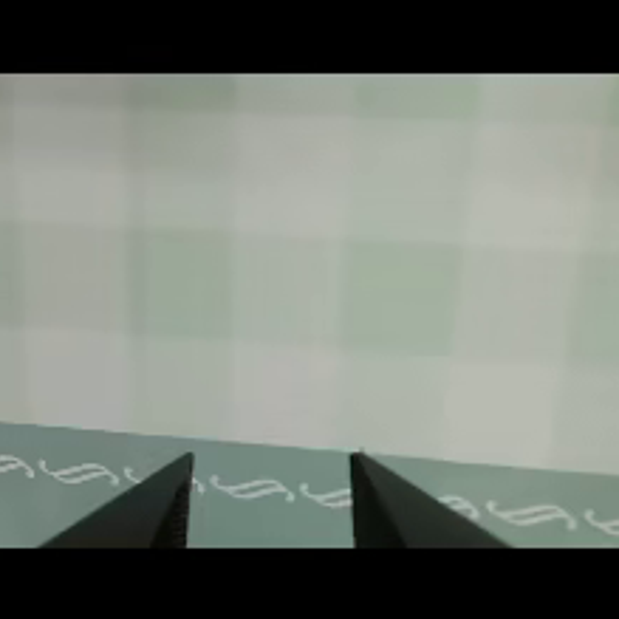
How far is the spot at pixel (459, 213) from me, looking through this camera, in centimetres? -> Depth: 23.7 centimetres.
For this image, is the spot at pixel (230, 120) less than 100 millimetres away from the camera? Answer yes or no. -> No
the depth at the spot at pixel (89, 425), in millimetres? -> I'd say 259 millimetres.
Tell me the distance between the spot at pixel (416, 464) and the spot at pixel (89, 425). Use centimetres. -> My estimate is 13.4 centimetres.
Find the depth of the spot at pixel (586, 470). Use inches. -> It's 10.0 inches away.
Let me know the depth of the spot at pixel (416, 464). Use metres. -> Maybe 0.256 metres.
